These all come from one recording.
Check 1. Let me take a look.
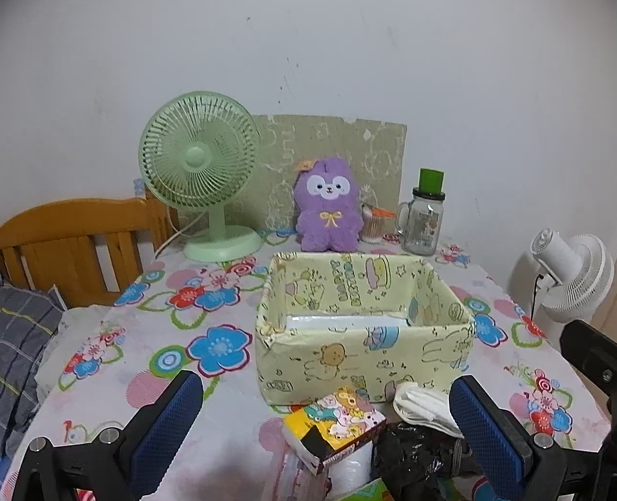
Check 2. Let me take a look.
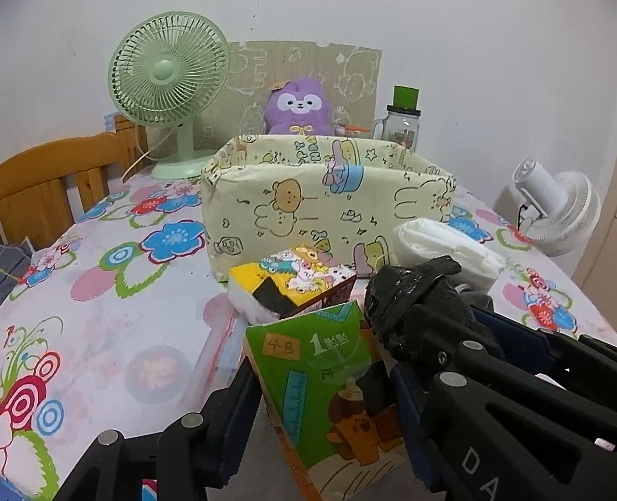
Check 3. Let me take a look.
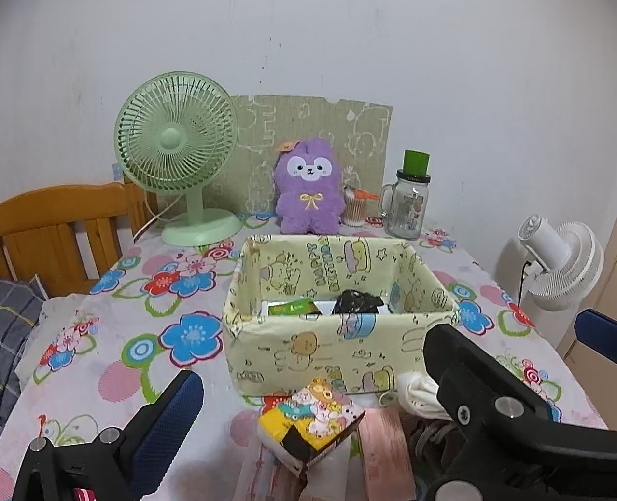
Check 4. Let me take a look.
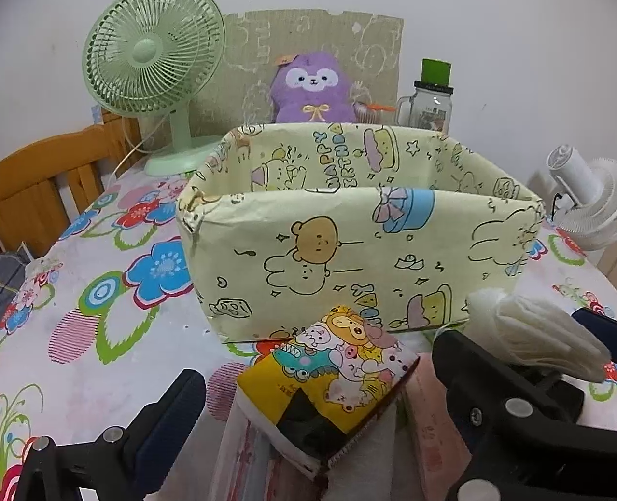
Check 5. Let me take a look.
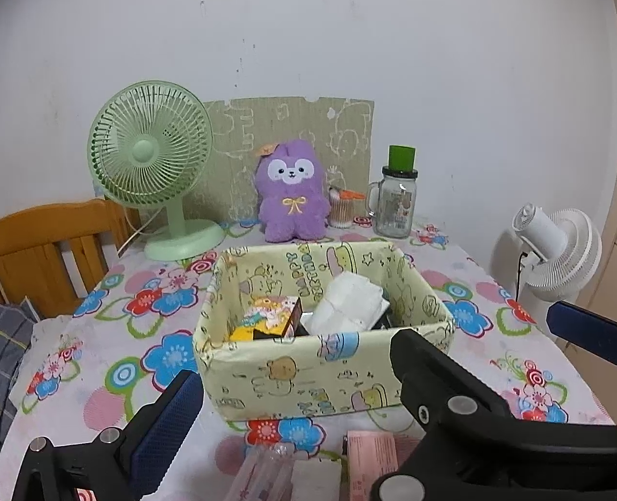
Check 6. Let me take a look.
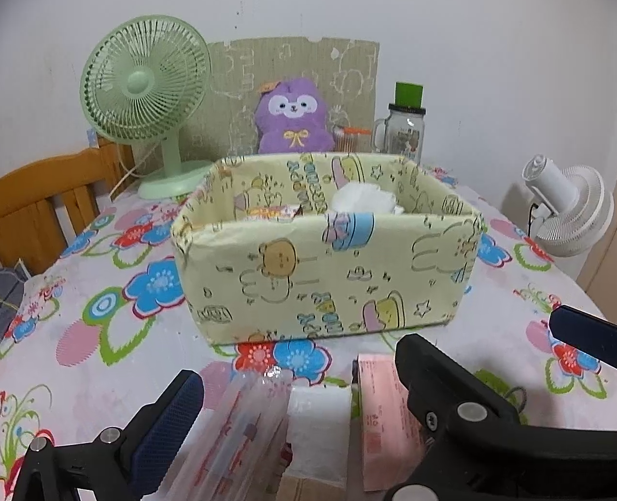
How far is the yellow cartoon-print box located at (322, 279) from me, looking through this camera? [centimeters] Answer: I'd say 17.5 centimeters.
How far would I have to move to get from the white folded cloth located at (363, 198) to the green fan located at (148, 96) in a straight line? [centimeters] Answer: About 35.1 centimeters apart.
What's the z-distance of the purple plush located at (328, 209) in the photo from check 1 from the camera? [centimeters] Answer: Approximately 59.9 centimeters.
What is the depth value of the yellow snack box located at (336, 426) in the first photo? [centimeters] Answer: It's about 19.6 centimeters away.
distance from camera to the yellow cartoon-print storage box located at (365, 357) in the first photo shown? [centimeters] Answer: The camera is 22.9 centimeters from the yellow cartoon-print storage box located at (365, 357) in the first photo shown.
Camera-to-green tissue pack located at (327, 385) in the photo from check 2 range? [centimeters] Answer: It's 9.4 centimeters away.
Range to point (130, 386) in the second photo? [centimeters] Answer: That's 14.9 centimeters.
